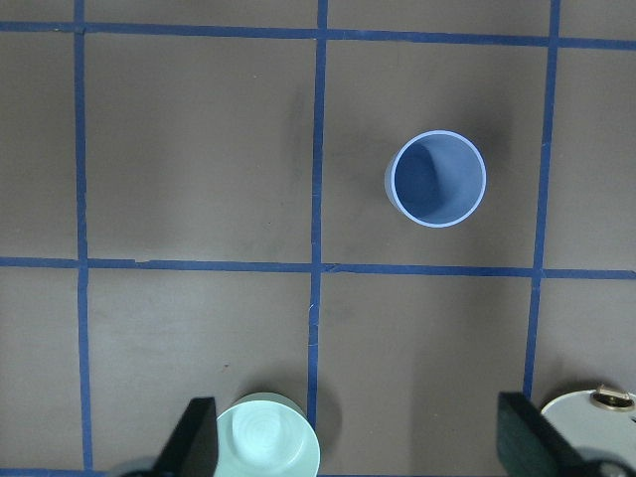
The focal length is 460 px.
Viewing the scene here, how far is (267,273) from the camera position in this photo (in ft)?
1.606

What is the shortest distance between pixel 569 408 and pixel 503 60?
0.384 m

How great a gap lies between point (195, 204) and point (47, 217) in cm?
15.5

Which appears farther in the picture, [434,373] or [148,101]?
[434,373]

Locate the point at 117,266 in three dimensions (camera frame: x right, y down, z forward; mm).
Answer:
(-218, 33, 485)

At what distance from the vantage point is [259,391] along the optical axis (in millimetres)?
503

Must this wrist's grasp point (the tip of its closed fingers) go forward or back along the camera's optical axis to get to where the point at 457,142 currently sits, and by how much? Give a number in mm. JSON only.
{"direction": "forward", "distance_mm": 226}

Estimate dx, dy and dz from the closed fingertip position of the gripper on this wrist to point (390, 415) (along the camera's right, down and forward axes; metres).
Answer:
(0.062, 0.140, 0.350)

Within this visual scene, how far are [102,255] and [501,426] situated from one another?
1.468ft

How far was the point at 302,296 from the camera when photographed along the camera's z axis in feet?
1.617

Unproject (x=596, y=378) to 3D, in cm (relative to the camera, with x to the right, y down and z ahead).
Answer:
(30.4, 15.9, 50.9)

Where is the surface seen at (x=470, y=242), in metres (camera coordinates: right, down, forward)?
(0.156, 0.008, 0.490)

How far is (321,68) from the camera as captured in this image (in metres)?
0.466

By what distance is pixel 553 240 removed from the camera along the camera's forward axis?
0.491 m

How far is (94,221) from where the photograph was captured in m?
0.479

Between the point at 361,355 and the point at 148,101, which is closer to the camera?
the point at 148,101

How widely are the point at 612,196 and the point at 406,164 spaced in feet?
0.733

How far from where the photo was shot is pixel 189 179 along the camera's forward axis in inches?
18.76

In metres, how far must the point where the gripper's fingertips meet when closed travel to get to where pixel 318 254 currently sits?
0.331

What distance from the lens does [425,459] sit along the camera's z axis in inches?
20.33

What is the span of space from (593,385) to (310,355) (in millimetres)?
318

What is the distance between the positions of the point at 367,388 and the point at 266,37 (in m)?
0.385

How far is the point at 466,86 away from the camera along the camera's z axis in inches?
18.56

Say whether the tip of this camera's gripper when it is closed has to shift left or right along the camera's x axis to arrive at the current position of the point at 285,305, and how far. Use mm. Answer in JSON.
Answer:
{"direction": "left", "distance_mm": 52}

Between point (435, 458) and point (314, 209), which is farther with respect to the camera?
point (435, 458)
